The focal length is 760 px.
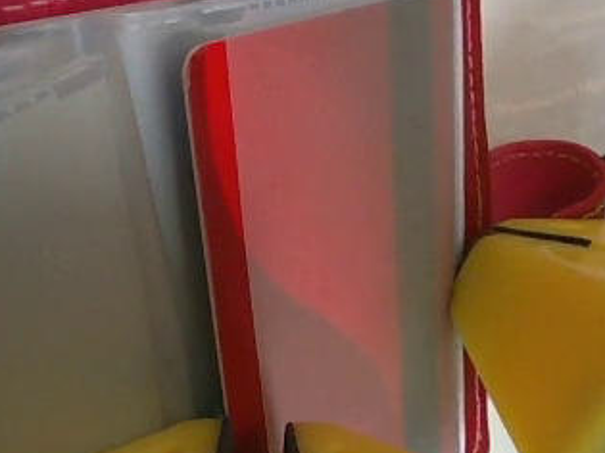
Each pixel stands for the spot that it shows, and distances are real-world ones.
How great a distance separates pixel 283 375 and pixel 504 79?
0.249ft

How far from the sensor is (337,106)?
9.7 centimetres

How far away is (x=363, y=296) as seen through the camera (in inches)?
4.33

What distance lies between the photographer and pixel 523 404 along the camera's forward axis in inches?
4.57

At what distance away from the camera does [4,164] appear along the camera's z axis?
6.9cm

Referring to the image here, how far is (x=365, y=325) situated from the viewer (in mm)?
112

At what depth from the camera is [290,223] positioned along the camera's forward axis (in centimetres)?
9.5

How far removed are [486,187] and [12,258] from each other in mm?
86

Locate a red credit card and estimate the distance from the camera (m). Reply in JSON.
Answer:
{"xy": [312, 252], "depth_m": 0.099}

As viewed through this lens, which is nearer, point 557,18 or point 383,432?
point 383,432

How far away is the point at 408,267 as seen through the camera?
0.384 ft

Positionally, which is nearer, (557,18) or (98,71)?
(98,71)

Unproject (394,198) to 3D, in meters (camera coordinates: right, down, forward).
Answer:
(0.013, -0.004, 0.111)

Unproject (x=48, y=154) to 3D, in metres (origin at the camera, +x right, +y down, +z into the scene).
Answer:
(-0.025, -0.007, 0.072)

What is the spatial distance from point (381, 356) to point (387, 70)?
0.139 ft

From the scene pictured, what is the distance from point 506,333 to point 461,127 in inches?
1.29

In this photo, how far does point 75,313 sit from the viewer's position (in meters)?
0.078

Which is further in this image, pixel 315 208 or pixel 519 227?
pixel 519 227
